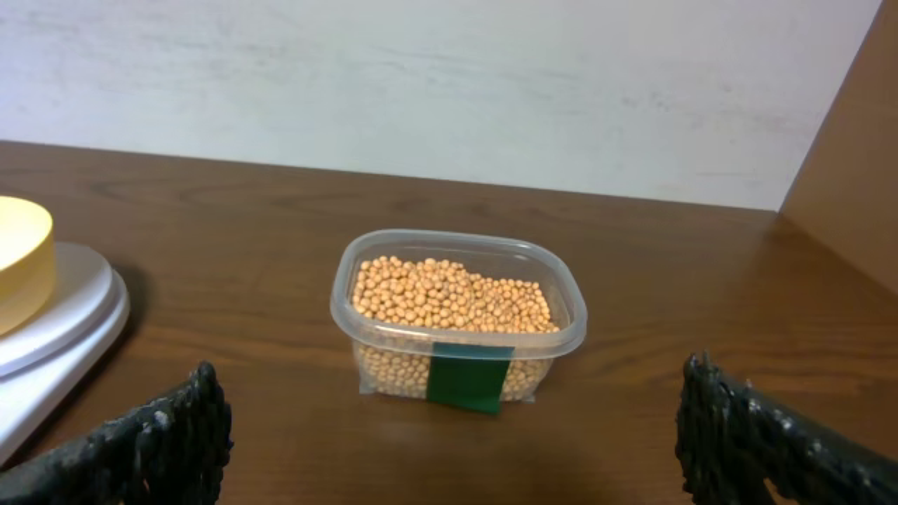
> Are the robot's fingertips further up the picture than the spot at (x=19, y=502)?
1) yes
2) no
1
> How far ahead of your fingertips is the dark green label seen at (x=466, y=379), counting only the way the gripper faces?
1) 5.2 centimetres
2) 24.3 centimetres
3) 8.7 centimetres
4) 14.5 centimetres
4
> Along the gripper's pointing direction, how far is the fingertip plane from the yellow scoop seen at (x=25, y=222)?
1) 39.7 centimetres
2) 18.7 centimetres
2
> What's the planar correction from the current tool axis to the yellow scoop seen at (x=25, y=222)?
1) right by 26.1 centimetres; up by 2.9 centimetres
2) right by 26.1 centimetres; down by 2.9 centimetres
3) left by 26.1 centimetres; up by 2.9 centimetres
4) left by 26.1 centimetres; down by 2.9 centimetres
4
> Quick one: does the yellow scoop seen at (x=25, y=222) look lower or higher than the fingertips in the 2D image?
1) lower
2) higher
2
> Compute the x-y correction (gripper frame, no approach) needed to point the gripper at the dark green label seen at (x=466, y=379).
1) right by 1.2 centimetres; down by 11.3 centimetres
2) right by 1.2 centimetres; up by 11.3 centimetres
1
